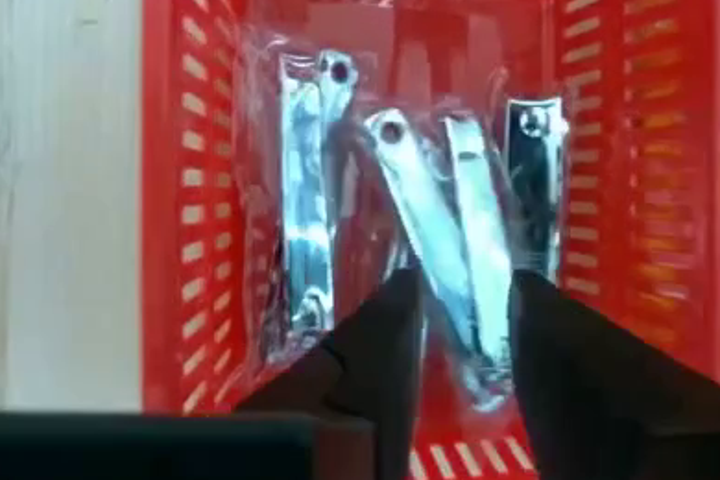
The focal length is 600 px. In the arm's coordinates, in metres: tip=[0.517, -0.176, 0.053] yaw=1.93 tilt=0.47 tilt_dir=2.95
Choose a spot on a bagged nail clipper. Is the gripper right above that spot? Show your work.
Bagged nail clipper: at (468, 272)
Spot straight below the gripper: (397, 266)
Offset right in the picture ≈ 0.016 m
Offset up in the picture ≈ -0.001 m
Picture right, in the arm's axes = (cos(yaw), sin(yaw)) = (cos(1.93), sin(1.93)) = (-0.352, 0.936)
Picture up, in the arm's axes = (-sin(yaw), cos(yaw)) = (-0.936, -0.352)
Move = offset right · picture right + offset up · picture up = 0.016 · (-0.352, 0.936) + (-0.001) · (-0.936, -0.352) = (-0.005, 0.015) m
Target = tip + move = (0.517, -0.176) + (-0.005, 0.015) = (0.512, -0.161) m
Distance to move = √((-0.005)² + 0.015²) = 0.016 m
Lined up (within 0.02 m)? 0.016 < 0.02, so yes
